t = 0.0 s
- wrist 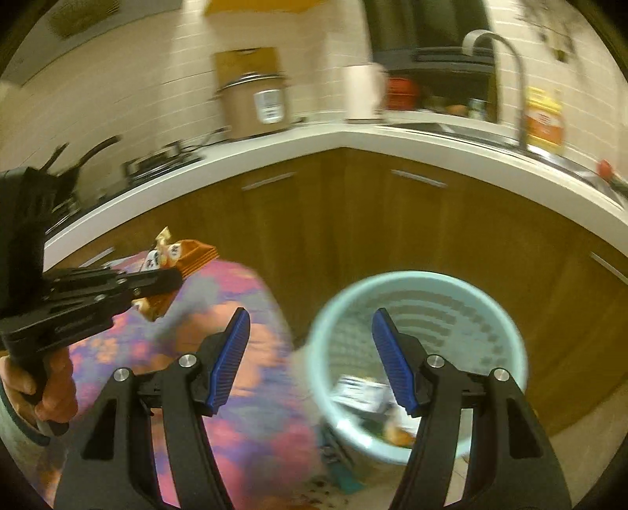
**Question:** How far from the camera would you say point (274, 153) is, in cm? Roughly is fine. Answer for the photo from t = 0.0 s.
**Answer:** Point (274, 153) appears at a camera distance of 56 cm.

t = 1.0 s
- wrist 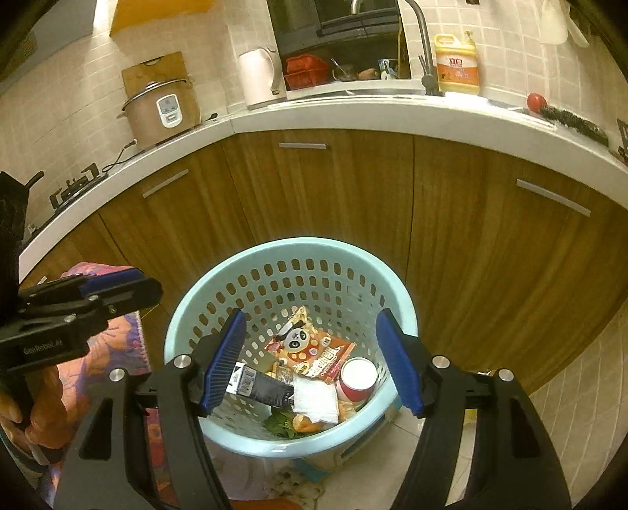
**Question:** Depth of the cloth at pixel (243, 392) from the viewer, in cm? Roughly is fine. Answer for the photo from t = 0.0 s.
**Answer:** The distance from the camera to the cloth at pixel (243, 392) comes out to 17 cm.

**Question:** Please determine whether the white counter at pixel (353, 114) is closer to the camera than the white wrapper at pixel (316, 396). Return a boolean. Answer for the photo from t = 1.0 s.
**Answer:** False

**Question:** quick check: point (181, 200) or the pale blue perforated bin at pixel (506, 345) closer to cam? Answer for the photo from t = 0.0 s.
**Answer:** Of the two, point (181, 200) and the pale blue perforated bin at pixel (506, 345), the one nearest the camera is the pale blue perforated bin at pixel (506, 345).

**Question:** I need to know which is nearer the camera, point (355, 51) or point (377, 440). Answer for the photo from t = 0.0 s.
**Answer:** Between point (355, 51) and point (377, 440), the lens is nearest to point (377, 440).

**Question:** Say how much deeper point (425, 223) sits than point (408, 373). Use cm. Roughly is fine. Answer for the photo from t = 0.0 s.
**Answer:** Point (425, 223) is more remote from the camera than point (408, 373) by 48 cm.

